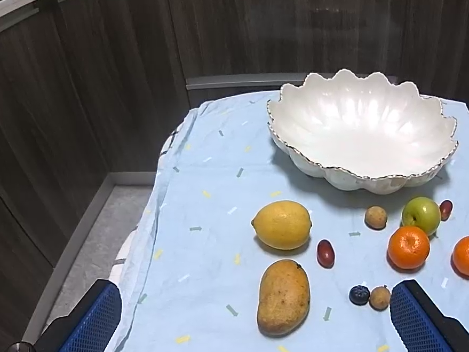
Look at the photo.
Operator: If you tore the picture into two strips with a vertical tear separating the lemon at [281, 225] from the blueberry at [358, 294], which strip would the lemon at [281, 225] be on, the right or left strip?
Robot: left
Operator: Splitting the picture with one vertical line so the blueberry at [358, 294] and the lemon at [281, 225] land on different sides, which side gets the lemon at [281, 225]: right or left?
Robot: left
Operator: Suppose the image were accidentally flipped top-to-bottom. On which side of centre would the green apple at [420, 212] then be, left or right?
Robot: right
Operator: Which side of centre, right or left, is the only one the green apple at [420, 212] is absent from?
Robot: left
